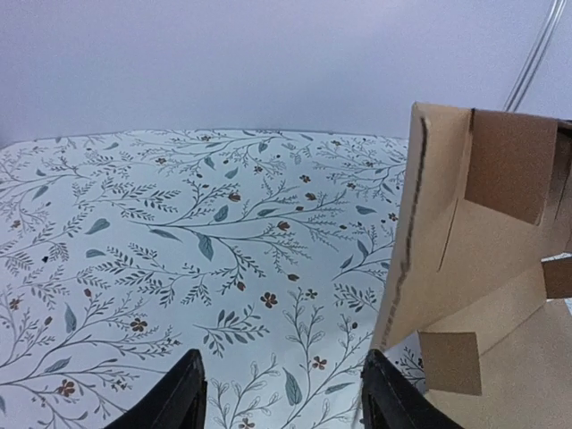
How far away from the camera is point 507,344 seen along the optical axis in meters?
0.27

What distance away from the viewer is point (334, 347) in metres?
0.27

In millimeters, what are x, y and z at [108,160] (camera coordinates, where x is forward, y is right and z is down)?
(389, -253, -71)

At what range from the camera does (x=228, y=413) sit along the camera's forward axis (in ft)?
0.67

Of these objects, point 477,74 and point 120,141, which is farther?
point 477,74

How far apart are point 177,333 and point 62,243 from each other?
0.17m

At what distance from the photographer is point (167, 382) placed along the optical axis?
70 millimetres

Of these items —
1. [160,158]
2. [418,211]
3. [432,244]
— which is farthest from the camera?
[160,158]

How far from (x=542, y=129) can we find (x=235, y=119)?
1.493ft

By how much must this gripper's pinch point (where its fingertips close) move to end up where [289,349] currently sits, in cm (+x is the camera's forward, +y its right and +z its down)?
(16.4, 0.5, 7.5)

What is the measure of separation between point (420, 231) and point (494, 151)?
6.8cm

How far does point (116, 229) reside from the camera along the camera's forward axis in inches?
12.16

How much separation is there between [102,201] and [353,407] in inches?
14.03

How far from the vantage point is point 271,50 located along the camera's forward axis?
17.06 inches

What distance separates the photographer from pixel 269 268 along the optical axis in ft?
1.05

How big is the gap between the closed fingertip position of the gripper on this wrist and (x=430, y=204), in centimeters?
11.6

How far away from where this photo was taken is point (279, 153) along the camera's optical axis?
48.5cm

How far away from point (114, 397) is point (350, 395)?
0.661 ft

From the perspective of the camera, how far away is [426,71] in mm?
535

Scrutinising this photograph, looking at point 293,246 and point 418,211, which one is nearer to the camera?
point 418,211

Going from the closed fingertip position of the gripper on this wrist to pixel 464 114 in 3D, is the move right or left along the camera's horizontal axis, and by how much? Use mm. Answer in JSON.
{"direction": "right", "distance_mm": 106}

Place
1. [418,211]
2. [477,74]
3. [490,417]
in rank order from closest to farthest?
[418,211], [490,417], [477,74]

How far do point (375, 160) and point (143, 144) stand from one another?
40.3 cm

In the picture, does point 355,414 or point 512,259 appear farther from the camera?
point 512,259

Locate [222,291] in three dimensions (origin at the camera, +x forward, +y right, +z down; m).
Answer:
(0.287, -0.060, 0.081)

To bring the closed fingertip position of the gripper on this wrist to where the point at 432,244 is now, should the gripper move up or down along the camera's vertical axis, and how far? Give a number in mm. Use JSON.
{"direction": "up", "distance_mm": 31}

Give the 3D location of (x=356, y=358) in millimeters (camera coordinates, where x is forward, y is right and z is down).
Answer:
(261, 69, 142)
